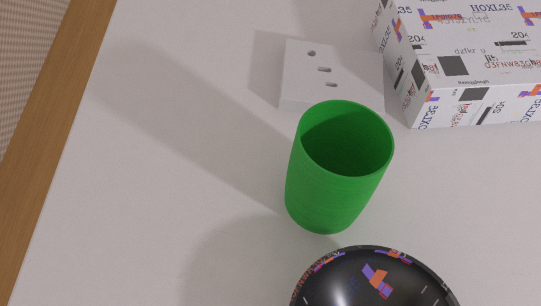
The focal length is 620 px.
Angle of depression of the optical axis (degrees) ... 53
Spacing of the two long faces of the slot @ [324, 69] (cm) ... 0.5
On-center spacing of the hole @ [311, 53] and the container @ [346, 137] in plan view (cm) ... 14.0
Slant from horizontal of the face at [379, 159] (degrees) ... 89
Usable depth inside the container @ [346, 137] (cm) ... 7.7
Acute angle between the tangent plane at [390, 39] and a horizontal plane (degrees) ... 90
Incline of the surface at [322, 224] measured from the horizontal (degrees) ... 85
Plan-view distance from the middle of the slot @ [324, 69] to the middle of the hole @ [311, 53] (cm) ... 2.1
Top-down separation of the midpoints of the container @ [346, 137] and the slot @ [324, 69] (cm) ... 12.2
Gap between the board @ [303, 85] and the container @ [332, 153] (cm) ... 5.3
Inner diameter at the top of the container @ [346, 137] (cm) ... 6.1
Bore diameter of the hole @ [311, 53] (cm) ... 0.8
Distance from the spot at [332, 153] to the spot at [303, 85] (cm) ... 7.5
